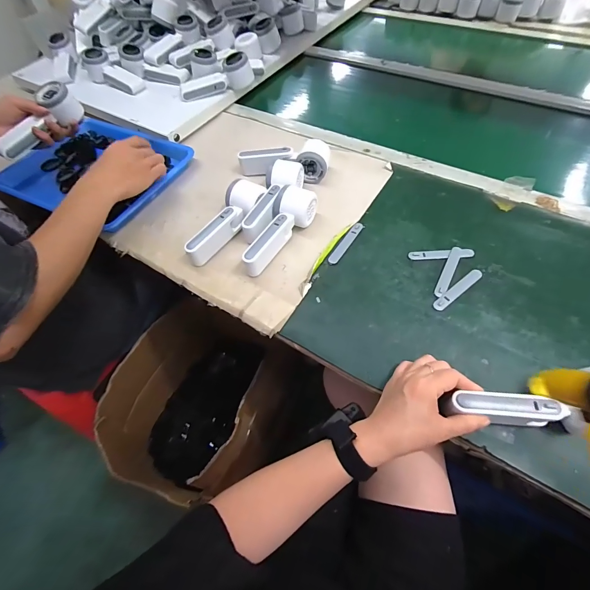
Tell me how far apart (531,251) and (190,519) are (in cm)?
56.8

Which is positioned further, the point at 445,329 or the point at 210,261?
the point at 210,261

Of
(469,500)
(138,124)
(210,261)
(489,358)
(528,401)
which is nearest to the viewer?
(528,401)

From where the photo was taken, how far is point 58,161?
0.66 meters

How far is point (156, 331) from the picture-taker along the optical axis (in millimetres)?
805

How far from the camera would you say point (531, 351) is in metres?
0.39

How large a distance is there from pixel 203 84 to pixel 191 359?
737 mm

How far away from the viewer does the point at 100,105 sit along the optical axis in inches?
29.00

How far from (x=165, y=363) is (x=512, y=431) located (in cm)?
81.2

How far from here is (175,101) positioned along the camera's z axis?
0.72 m

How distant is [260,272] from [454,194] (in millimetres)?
363

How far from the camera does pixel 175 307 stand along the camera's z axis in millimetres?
830

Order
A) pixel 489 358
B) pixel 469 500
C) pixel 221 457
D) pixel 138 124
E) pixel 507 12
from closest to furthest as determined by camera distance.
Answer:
pixel 489 358, pixel 221 457, pixel 138 124, pixel 469 500, pixel 507 12

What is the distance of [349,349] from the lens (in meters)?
0.41

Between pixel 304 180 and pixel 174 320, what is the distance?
20.42 inches

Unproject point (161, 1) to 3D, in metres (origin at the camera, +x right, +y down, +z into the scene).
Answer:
(-0.330, -0.727, 0.782)

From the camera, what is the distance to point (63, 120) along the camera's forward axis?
0.58 metres

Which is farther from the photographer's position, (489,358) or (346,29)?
(346,29)

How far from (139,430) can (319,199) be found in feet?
2.48

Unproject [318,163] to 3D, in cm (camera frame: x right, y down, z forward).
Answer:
(4.2, -23.0, 55.4)

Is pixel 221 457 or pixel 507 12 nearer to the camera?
pixel 221 457

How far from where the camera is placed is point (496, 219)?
51.1cm

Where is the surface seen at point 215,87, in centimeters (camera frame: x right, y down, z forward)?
(-18.1, -47.1, 71.6)
